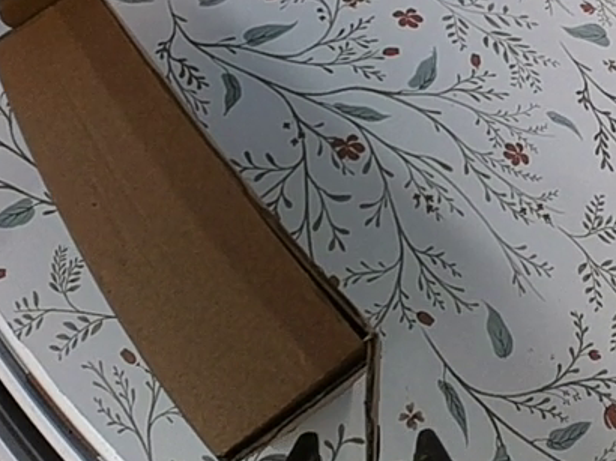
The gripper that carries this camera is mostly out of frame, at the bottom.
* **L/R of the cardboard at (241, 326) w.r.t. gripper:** left
